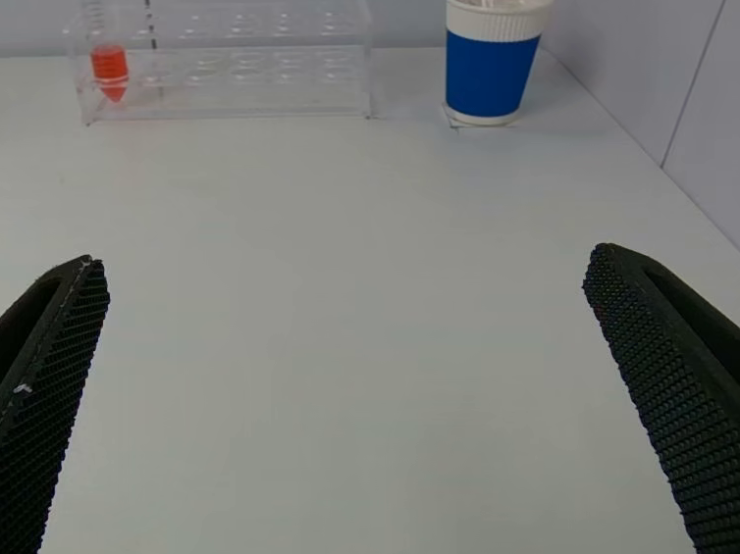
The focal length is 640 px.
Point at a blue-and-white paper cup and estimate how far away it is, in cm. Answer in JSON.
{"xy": [491, 31], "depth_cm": 45.1}
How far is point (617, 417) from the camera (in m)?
0.28
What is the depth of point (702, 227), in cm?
39.1
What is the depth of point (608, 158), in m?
0.46
